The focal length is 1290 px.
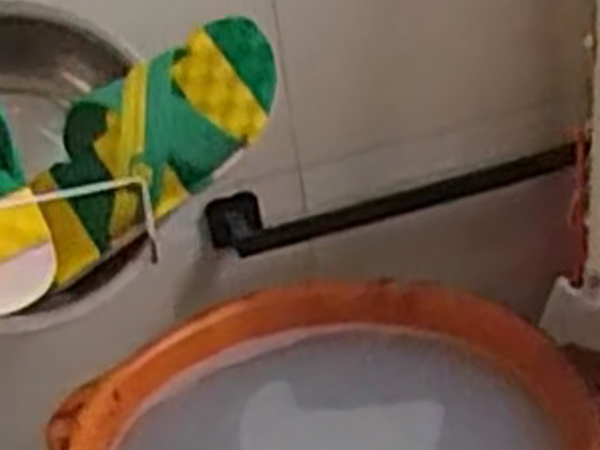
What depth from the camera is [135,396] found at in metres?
1.009

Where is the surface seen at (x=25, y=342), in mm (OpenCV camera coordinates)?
(-249, 106, 1178)

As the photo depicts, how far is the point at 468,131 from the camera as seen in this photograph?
3.994 feet

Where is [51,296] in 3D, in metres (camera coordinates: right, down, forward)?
(-0.188, 0.053, 0.977)

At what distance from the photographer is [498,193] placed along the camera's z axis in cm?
118.2

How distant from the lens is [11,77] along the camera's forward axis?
100.5 centimetres

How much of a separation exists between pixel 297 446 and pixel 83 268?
0.211 meters

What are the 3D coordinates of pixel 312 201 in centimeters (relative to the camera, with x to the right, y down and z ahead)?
(1.1, -2.2, 120.5)

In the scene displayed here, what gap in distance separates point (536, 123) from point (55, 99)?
0.457 m

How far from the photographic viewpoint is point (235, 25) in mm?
966

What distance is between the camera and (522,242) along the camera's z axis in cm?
118.2

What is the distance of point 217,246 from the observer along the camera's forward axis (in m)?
1.203

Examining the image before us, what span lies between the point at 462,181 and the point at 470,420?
284 mm

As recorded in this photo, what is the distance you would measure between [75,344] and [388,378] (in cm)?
33.2

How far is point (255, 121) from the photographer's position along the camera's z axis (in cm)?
96.5

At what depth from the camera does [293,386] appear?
1009 mm
